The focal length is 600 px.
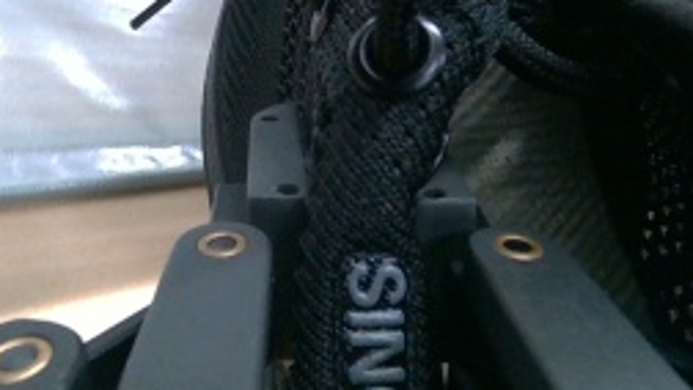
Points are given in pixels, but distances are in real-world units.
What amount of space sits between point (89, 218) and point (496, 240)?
0.771ft

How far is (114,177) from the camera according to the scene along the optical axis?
0.964 feet

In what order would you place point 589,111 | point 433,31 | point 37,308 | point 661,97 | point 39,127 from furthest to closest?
point 39,127 > point 37,308 > point 589,111 > point 661,97 > point 433,31

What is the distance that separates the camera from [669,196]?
121mm

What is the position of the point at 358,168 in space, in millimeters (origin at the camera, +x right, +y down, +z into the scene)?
(2, -4, 84)

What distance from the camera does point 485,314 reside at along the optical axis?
0.074 m

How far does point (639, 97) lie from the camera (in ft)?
0.396

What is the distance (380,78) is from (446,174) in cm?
1.9

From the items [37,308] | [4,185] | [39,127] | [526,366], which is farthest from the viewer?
[39,127]

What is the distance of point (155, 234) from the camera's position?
28.7 cm

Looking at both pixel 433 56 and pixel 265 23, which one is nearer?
pixel 433 56

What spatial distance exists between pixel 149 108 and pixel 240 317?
0.305 metres

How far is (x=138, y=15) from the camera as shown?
38.6 centimetres

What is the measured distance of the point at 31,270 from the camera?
0.238 m

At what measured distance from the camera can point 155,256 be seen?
0.916 feet

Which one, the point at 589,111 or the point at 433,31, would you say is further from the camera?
the point at 589,111

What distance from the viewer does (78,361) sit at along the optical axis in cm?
6.0

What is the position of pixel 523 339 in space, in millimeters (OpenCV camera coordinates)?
(18, 15, 64)

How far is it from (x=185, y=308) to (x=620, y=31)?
85 mm

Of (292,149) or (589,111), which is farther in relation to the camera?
(589,111)

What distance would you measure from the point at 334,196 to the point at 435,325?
2.2 cm

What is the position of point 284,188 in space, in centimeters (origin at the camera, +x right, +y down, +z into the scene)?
(-0.9, -0.1, 8.9)
